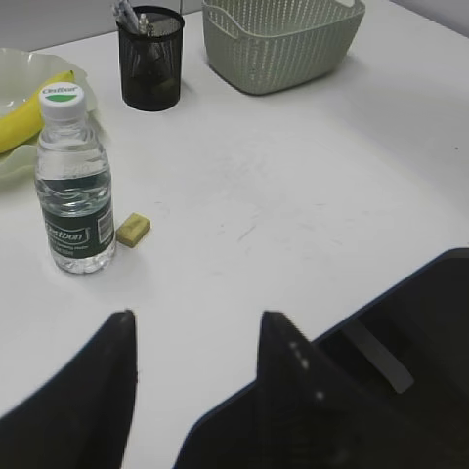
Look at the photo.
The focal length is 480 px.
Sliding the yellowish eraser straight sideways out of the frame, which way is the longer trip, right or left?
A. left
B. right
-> B
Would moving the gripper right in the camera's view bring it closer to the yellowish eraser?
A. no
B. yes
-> A
